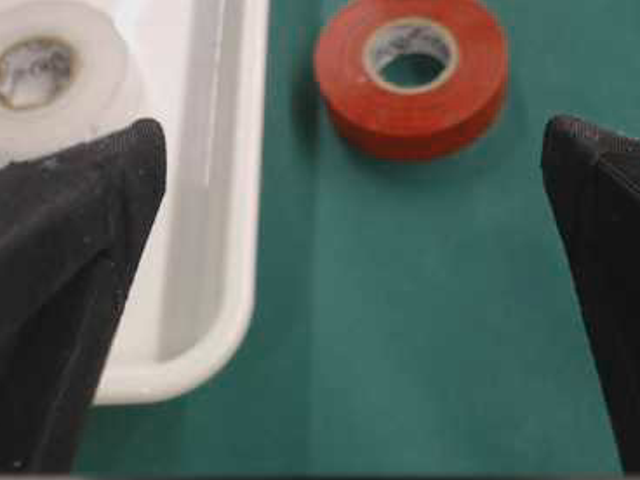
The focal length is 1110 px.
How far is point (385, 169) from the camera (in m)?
0.420
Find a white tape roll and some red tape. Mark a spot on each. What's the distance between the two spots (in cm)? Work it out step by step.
White tape roll: at (40, 79), depth ~ 45.3 cm
Red tape: at (395, 122), depth ~ 40.9 cm
Offset in the image plane ~ 14.4 cm
Depth offset = 45.3 - 40.9 = 4.4 cm
Distance = sqrt(offset in the image plane**2 + depth offset**2) = sqrt(14.4**2 + 4.4**2) = 15.1 cm
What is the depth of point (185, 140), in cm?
43.9
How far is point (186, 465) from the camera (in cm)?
36.2
